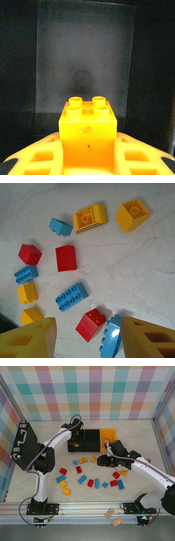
pixel (44, 66)/the small yellow-orange studded plastic brick at (87, 120) farther from lens: Pixel (44, 66)
distance between the small yellow-orange studded plastic brick at (87, 120) and the black open-topped plastic bin at (82, 54): 9 centimeters
farther object (the black open-topped plastic bin at (82, 54) | pixel (140, 100)): The black open-topped plastic bin at (82, 54)
depth reading for pixel (121, 116): 16 centimeters
